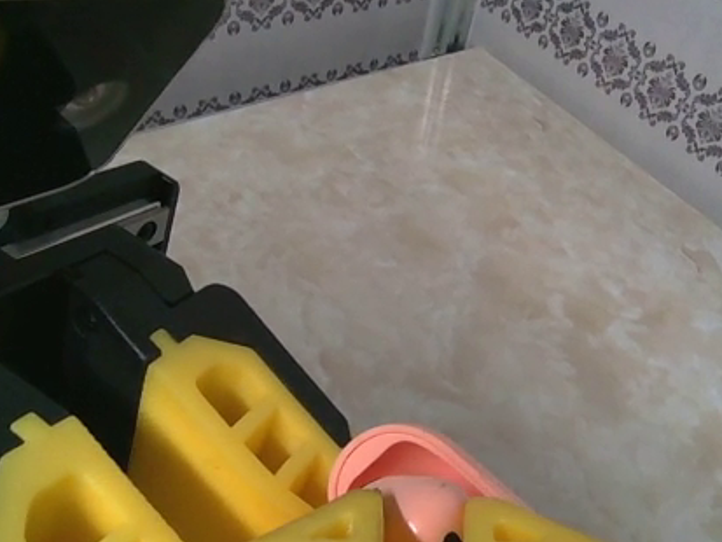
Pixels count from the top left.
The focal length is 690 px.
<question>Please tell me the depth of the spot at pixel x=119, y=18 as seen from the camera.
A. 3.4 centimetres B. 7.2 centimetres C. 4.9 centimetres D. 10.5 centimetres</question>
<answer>B</answer>
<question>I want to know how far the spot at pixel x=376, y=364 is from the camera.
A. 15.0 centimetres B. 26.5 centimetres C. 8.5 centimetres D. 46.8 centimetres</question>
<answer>D</answer>
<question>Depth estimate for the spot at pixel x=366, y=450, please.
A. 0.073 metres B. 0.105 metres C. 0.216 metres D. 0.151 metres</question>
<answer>B</answer>
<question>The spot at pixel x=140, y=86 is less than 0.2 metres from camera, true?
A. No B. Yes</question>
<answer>B</answer>
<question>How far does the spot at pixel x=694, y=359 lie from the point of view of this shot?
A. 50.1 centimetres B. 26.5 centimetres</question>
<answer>A</answer>
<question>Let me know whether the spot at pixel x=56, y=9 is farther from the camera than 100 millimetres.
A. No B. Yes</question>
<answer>A</answer>
